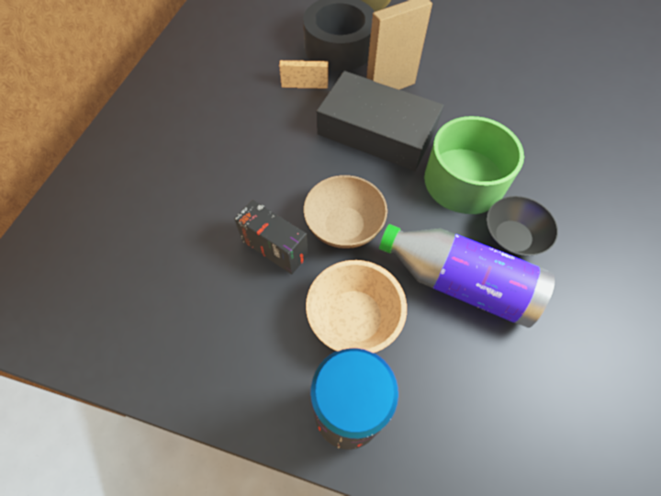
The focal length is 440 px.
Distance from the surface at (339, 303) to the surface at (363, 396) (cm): 16.7 cm
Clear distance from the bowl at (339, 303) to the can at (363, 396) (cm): 1.6 cm
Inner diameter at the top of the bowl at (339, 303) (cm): 9.3 cm
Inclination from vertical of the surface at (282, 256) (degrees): 0 deg
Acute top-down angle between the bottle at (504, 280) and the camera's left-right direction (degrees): 26 deg
